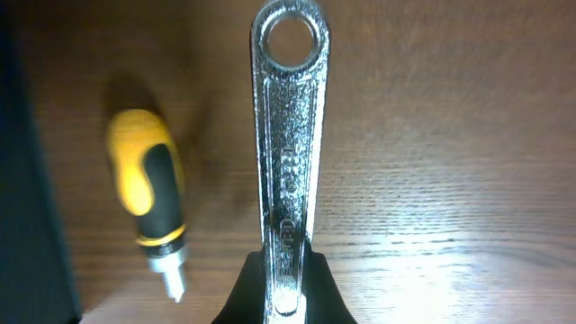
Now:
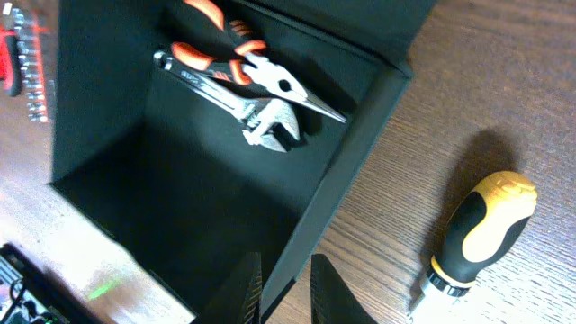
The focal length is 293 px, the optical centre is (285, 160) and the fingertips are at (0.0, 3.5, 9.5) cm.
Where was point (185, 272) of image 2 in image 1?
out of view
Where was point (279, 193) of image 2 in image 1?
out of view
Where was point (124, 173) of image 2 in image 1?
out of view
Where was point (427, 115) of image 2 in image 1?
[53, 90]
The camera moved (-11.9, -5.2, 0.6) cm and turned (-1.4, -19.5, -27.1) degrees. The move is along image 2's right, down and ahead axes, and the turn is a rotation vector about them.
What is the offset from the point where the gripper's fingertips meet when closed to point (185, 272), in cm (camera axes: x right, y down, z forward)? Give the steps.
Same point in image 1: out of view, so can't triangulate
Estimated depth ≈ 20.4 cm
Right of the camera = (x - centre x) · depth / focal length = (185 - 285) · 20.4 / 293 = -7.0 cm
Down from the camera = (y - centre y) · depth / focal length = (272 - 160) · 20.4 / 293 = 7.8 cm
From the fingertips = (right, down, depth) - fingertips = (-7.0, 7.8, 20.4) - (0.0, 3.5, 9.5) = (-7.0, 4.3, 10.9) cm
Between the fingers? no
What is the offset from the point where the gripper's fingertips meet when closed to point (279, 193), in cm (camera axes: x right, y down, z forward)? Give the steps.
Same point in image 1: out of view, so can't triangulate
Estimated depth ≈ 22.9 cm
Right of the camera = (x - centre x) · depth / focal length = (279 - 285) · 22.9 / 293 = -0.5 cm
Down from the camera = (y - centre y) · depth / focal length = (193 - 160) · 22.9 / 293 = 2.6 cm
From the fingertips = (right, down, depth) - fingertips = (-0.5, 2.6, 22.9) - (0.0, 3.5, 9.5) = (-0.5, -0.9, 13.4) cm
Between the fingers? no
